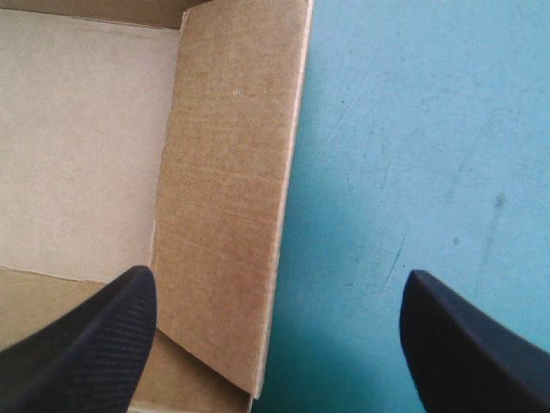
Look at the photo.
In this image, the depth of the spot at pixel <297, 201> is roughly 285 millimetres.
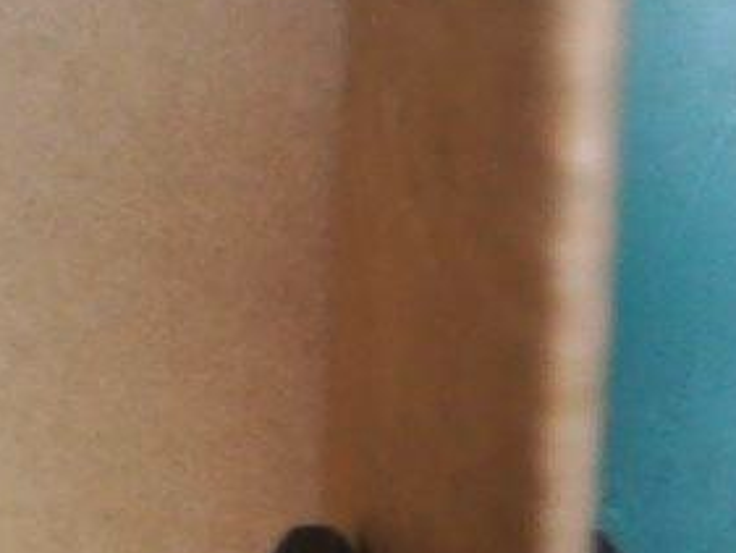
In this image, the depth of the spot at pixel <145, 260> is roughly 186 millimetres.
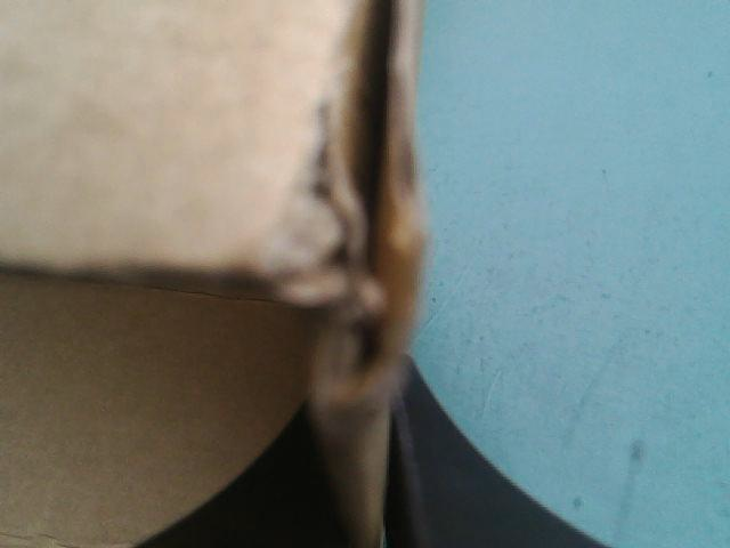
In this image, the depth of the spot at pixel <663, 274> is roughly 295 millimetres.
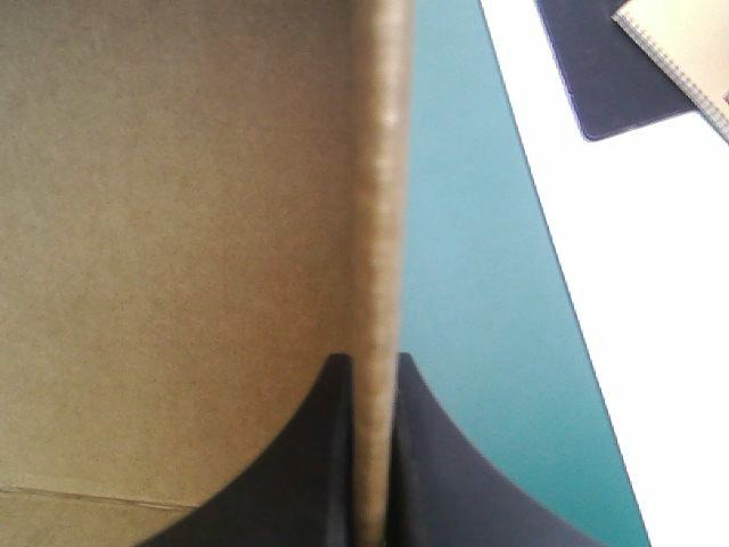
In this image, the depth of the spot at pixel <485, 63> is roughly 348 millimetres.
